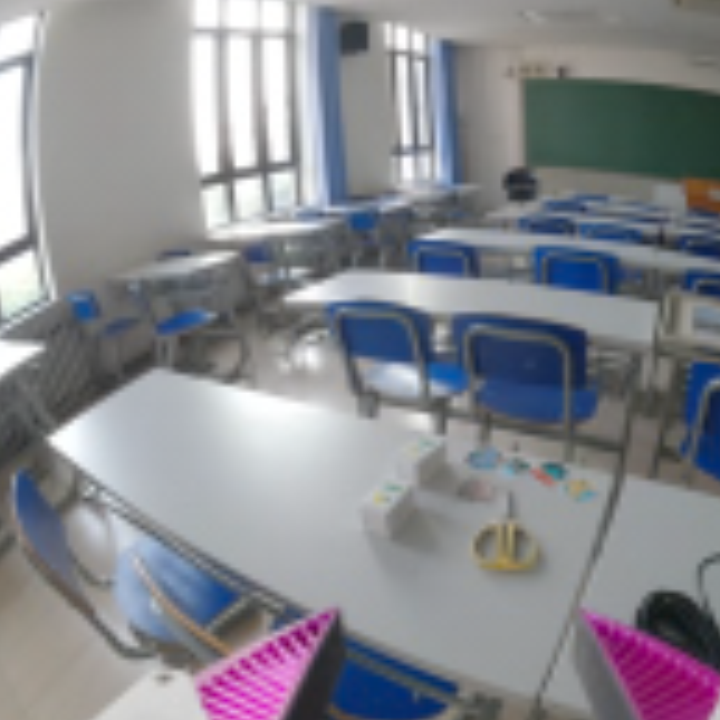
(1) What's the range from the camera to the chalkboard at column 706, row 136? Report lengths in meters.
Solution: 4.706
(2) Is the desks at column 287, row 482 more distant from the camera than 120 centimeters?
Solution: no
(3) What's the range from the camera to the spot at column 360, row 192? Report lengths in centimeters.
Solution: 524.4
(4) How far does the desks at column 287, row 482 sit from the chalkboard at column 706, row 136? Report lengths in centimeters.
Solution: 677.3
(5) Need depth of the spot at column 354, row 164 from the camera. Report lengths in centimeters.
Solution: 506.6
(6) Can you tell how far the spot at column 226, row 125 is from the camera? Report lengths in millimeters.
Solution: 3924
